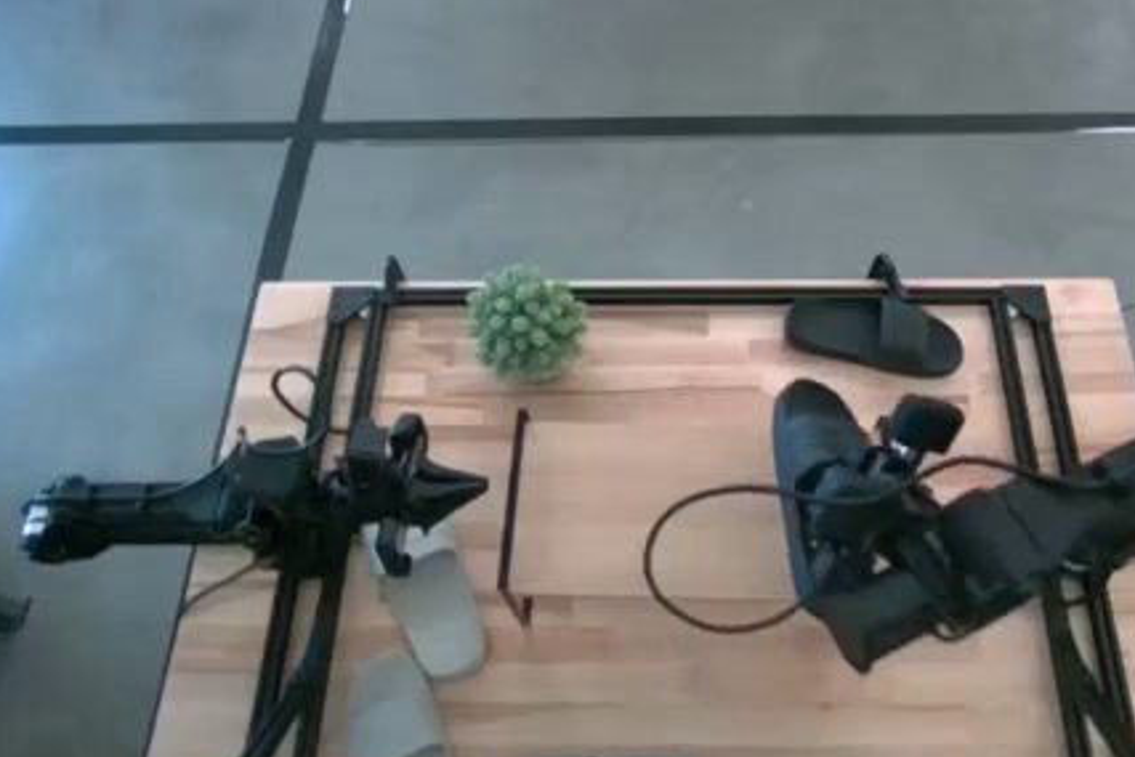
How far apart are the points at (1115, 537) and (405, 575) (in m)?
0.718
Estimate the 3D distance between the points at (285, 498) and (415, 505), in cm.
11.9
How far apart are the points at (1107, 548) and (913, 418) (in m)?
0.365
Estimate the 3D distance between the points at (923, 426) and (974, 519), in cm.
12.1
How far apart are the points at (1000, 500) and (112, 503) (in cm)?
83.8
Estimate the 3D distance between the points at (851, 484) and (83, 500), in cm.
76.3
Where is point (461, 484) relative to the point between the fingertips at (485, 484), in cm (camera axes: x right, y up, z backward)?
-2.2, 0.1, 1.1
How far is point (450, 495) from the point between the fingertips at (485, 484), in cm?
3.7
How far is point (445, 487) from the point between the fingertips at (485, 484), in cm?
4.1
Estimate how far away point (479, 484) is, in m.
0.875
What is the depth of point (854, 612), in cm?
59.2
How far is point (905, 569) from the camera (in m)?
0.612
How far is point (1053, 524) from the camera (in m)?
0.568
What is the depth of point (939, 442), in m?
0.689
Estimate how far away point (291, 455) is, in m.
0.787
